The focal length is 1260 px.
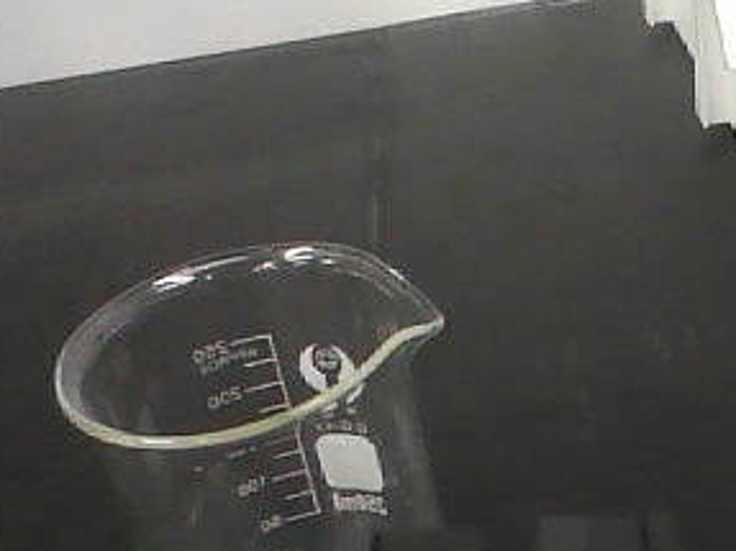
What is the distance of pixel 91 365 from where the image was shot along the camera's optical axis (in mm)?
288

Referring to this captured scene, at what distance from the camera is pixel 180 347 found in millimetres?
309

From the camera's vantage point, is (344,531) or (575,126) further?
(575,126)

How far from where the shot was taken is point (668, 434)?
1.198 feet

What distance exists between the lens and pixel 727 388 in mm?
378

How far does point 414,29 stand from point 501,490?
0.42 m

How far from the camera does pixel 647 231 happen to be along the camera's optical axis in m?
0.47

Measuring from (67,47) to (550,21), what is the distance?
27.9cm

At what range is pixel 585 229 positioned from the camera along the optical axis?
0.48 metres

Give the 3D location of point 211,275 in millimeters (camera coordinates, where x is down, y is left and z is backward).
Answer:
(0, 37, -313)

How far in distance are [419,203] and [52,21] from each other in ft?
1.04

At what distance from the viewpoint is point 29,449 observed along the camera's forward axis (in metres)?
0.43

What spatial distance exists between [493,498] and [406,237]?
0.560 ft

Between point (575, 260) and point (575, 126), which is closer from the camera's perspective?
point (575, 260)

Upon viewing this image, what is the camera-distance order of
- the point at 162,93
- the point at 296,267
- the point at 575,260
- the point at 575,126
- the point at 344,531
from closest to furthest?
1. the point at 344,531
2. the point at 296,267
3. the point at 575,260
4. the point at 575,126
5. the point at 162,93

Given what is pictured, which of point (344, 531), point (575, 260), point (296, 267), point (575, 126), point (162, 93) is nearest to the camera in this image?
point (344, 531)

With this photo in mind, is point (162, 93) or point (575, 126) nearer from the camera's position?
point (575, 126)

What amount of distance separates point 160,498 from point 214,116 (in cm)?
42.5

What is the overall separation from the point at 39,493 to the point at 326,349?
0.14m

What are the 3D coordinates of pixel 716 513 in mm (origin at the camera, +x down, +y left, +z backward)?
(65, -94, -331)

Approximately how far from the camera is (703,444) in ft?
1.17

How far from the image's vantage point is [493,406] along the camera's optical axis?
39.6cm

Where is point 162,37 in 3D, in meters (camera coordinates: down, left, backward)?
(-0.138, 0.116, -0.753)
